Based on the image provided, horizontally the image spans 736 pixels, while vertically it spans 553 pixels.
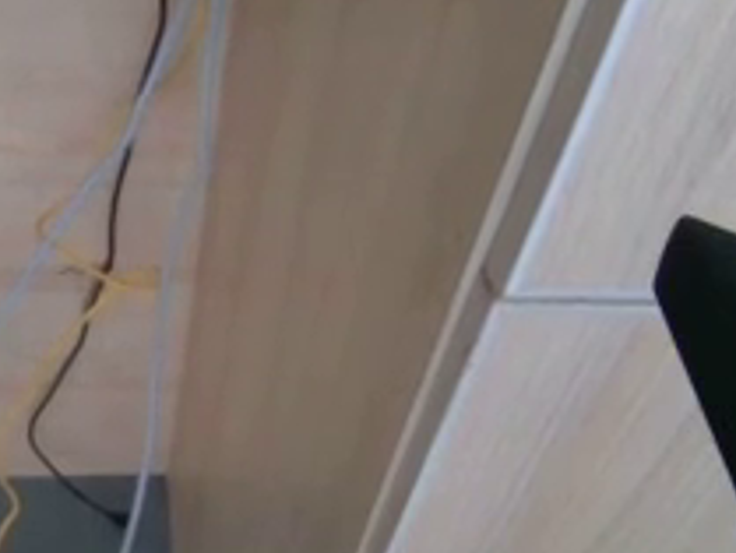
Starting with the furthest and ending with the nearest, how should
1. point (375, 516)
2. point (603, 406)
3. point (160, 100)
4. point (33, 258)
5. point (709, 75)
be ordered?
point (33, 258) > point (160, 100) > point (375, 516) > point (603, 406) > point (709, 75)

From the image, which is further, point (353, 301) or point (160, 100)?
point (160, 100)

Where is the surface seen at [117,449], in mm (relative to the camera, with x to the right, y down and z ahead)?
(-266, 186, 1204)

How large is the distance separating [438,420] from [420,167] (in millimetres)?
97

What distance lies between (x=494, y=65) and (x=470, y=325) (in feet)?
0.299

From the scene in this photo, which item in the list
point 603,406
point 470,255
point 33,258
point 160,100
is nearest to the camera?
point 470,255

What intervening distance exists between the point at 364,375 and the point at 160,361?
62.3cm

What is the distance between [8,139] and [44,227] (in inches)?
3.97

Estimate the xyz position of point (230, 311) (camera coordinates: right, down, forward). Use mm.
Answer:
(-101, 27, 841)

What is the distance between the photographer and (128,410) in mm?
1164

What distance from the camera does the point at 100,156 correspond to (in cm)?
93.4

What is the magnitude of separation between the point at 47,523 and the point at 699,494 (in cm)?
81.3

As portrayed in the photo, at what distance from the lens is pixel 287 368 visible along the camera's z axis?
2.229 feet

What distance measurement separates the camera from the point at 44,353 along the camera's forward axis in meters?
1.088

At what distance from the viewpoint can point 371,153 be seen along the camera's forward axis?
1.705ft

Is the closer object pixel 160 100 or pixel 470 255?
pixel 470 255

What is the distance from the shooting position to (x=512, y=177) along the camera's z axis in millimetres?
377

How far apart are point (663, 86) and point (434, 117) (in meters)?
0.120

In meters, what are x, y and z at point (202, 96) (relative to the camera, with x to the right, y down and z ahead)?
(-0.127, -0.135, 0.875)

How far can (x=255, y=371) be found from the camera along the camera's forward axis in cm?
75.8

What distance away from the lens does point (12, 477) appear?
120.3cm

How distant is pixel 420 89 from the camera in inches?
18.06
